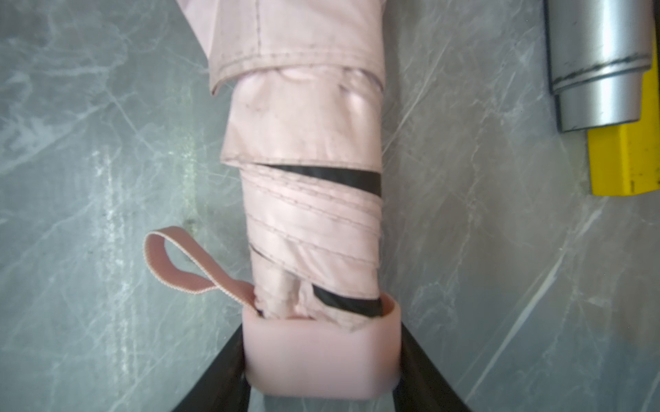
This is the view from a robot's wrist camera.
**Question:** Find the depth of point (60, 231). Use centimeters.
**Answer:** The camera is 8.5 cm from point (60, 231).

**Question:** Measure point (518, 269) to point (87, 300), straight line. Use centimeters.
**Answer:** Roughly 20.0 cm.

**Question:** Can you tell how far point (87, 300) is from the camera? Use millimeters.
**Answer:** I'd estimate 87 mm.

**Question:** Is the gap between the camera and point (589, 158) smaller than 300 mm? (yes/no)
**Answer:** Yes.

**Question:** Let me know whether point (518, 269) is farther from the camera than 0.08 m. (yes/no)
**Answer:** Yes.

